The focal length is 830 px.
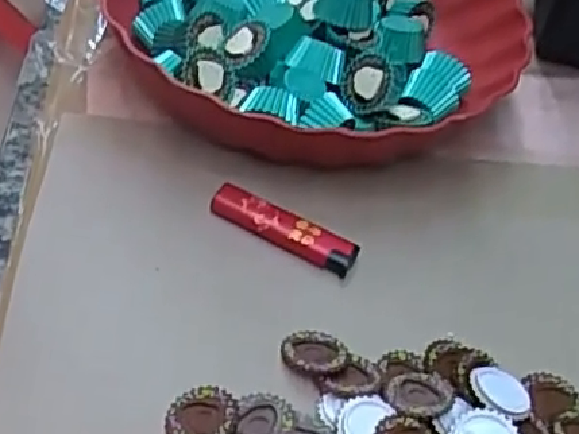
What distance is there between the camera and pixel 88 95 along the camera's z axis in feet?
1.55

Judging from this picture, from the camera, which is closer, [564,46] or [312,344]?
[312,344]

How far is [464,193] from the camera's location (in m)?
0.47

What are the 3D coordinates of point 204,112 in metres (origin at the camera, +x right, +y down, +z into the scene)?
(-0.044, -0.053, 0.426)

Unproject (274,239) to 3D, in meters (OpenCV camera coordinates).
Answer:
(-0.008, 0.011, 0.416)

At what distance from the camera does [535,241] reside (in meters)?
0.45

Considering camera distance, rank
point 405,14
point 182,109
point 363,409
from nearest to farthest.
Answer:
point 363,409 < point 182,109 < point 405,14

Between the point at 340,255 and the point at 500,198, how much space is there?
0.366ft

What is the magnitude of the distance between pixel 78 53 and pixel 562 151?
29.6cm

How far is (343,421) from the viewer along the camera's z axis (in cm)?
33.7

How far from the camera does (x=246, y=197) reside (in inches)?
16.61

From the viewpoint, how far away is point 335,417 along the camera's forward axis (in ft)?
1.11

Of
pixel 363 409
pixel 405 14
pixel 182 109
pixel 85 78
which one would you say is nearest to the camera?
pixel 363 409

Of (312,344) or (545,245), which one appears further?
(545,245)

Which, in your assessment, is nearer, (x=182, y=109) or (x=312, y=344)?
(x=312, y=344)

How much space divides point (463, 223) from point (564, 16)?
7.77 inches

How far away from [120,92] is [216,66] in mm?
68

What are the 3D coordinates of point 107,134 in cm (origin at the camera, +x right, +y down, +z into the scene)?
(-10.1, -4.6, 45.6)

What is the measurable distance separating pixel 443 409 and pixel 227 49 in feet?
0.74

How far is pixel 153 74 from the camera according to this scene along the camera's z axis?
435 mm

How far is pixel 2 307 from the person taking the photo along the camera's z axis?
363 mm

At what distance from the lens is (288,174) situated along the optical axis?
0.45 meters
